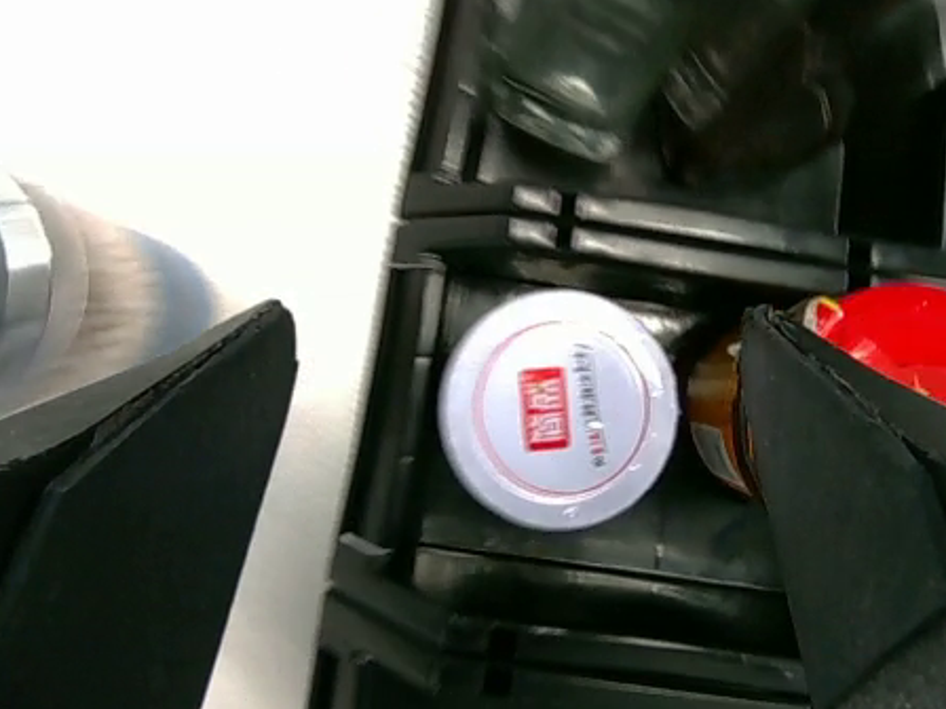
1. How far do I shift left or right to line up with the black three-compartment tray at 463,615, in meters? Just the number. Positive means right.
-0.018
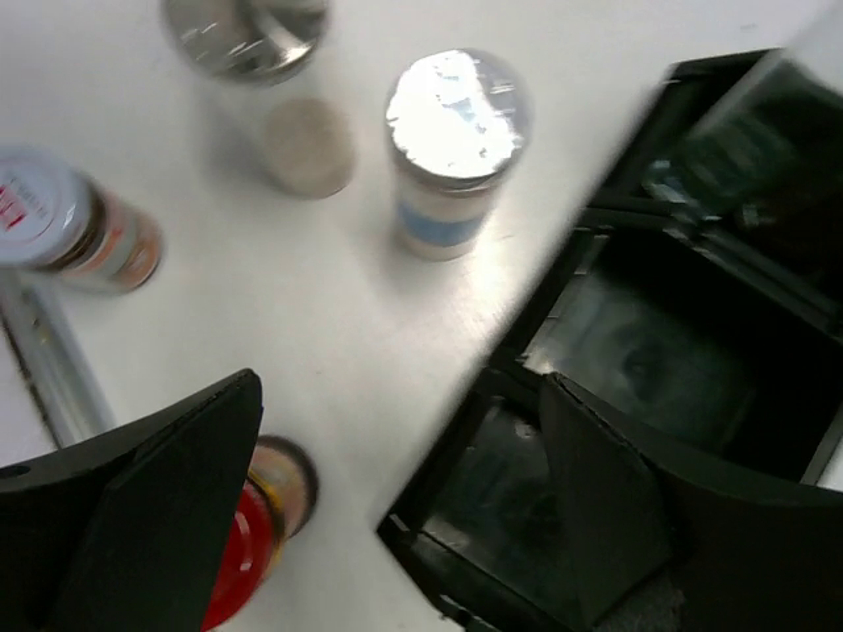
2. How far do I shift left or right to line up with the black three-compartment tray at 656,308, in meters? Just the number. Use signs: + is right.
0.166
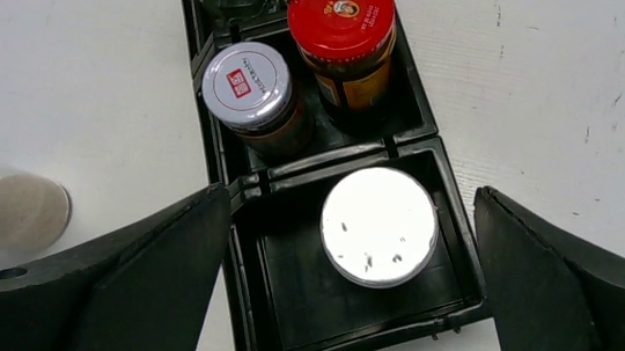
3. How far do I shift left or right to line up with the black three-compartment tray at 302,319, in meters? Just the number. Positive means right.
-0.046
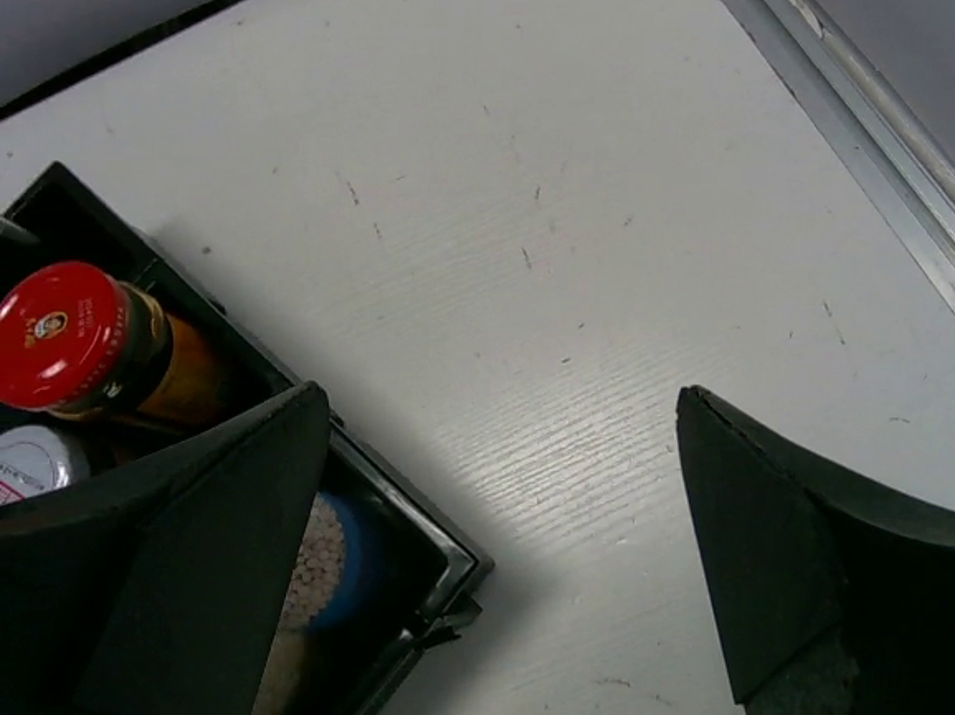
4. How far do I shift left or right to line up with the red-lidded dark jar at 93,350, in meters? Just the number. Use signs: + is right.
-0.174
